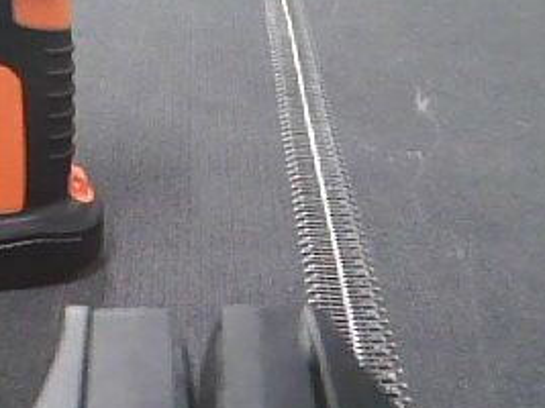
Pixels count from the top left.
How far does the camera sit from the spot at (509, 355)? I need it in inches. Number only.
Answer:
14.7
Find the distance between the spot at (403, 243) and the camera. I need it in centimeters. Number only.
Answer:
43.7
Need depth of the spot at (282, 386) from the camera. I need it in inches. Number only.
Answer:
4.0
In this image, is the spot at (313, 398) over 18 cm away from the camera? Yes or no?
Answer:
no
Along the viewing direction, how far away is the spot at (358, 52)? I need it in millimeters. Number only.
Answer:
639
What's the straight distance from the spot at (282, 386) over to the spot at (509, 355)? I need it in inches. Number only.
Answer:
11.3
